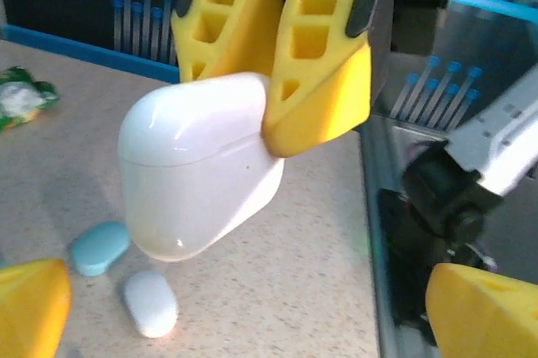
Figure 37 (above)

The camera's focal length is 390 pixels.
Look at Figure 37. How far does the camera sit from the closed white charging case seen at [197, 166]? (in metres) about 0.089 m
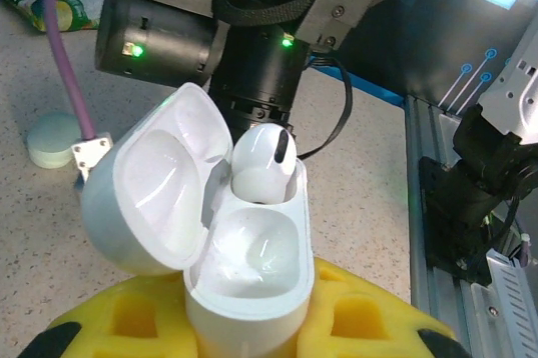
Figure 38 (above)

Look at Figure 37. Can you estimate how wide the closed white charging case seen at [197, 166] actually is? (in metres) about 0.041 m
